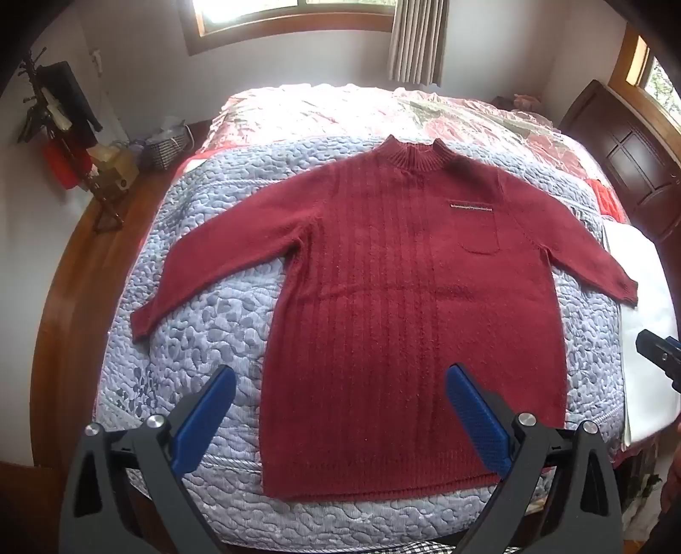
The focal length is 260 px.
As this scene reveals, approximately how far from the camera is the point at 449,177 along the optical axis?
435mm

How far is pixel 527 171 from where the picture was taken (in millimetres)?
427

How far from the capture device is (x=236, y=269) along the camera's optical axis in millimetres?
370

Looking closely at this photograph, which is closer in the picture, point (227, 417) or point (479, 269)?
point (227, 417)

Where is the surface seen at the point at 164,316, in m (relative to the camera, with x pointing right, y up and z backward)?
(-0.301, -0.045, -0.370)

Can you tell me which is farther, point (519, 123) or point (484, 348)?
point (519, 123)

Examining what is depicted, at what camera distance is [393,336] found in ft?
1.088

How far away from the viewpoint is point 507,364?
0.313 m

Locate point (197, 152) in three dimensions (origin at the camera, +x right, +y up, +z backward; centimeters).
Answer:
(-63.9, 61.5, -92.0)

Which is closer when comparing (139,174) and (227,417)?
(227,417)

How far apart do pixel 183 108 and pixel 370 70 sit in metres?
1.453

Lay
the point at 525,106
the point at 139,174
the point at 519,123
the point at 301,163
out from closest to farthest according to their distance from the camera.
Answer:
1. the point at 301,163
2. the point at 519,123
3. the point at 525,106
4. the point at 139,174

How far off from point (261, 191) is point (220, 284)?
0.202 metres

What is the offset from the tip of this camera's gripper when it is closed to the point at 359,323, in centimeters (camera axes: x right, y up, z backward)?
(2.4, -0.9, -20.8)

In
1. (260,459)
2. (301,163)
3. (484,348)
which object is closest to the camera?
(260,459)

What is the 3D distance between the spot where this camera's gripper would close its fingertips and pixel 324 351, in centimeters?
19.8

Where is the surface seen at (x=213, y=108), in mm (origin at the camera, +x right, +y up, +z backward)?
(-992, 1417, -1480)

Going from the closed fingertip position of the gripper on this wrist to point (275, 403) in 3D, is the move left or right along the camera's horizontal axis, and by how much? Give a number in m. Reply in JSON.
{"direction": "left", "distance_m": 0.080}

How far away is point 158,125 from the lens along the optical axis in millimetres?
1417

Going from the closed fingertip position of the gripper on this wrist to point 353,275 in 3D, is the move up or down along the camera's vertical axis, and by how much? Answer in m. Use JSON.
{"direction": "up", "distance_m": 0.056}

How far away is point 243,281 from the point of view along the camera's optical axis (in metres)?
0.367

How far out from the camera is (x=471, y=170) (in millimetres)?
419

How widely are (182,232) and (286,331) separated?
304 mm

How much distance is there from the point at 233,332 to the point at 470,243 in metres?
0.392

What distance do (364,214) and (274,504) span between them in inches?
18.54

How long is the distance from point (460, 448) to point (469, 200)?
415 mm

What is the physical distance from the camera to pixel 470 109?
96.6cm
